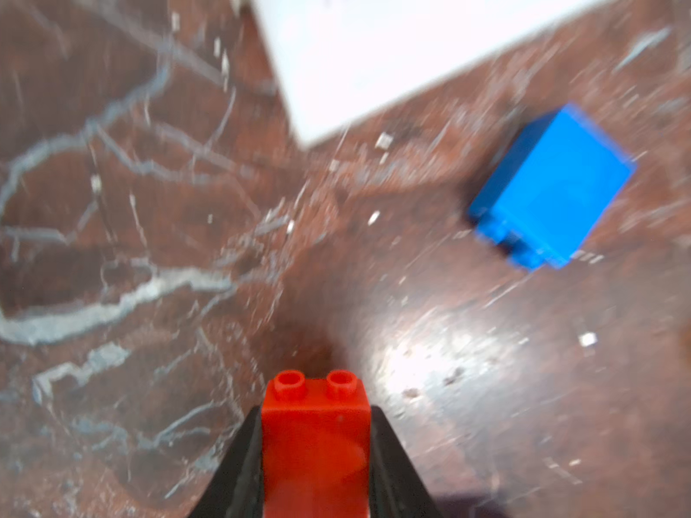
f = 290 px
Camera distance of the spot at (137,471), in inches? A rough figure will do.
Roughly 4 in from the viewpoint.
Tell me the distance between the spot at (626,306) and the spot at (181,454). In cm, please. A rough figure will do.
Somewhere around 18 cm.
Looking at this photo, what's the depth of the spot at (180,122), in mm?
Approximately 96 mm.
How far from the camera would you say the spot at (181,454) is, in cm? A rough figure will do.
It's roughly 11 cm from the lens.
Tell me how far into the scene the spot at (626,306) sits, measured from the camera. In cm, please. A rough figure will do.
I'd say 13 cm.
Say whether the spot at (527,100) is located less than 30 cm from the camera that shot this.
yes
